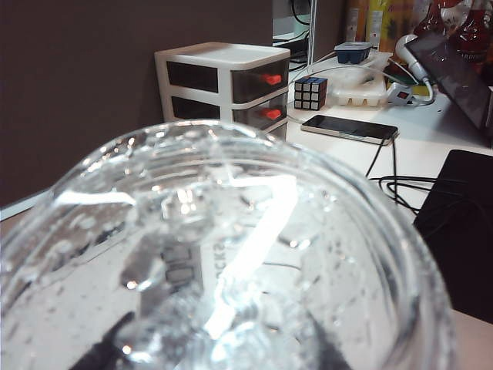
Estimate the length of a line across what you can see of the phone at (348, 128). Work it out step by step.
Physical span ≈ 16.6 cm
Edge pixels: (305, 122), (396, 136)
Apparent span = √((396 − 305)² + (136 − 122)²) = 92 px
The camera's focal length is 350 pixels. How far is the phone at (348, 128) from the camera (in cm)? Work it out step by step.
Depth = focal length × physical span / apparent span = 350 × 16.6 / 92 = 63.2 cm
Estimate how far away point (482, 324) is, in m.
0.27
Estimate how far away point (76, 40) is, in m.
0.42
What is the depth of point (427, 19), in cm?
87.0
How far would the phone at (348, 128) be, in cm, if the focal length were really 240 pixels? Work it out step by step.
Depth = focal length × physical span / apparent span = 240 × 16.6 / 92 = 43.3 cm
